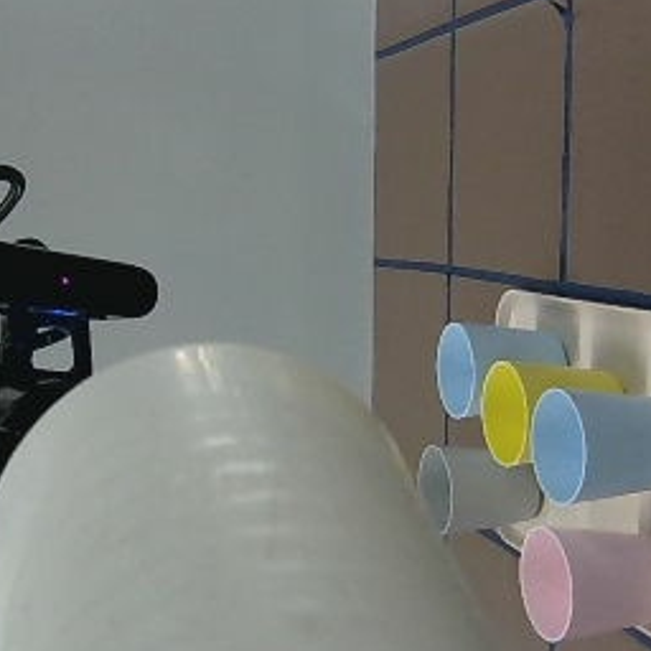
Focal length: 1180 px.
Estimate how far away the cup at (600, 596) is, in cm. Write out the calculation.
Actual size ≈ 6.6 cm
Edge pixels: (600, 532), (600, 634)
Apparent size = 634 − 532 = 102 px
Distance from the camera = focal length × actual size ÷ apparent size = 1180 × 6.6 ÷ 102 = 76.4 cm
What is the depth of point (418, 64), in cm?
123.5
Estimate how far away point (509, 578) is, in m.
1.04
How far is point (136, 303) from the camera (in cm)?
48.6
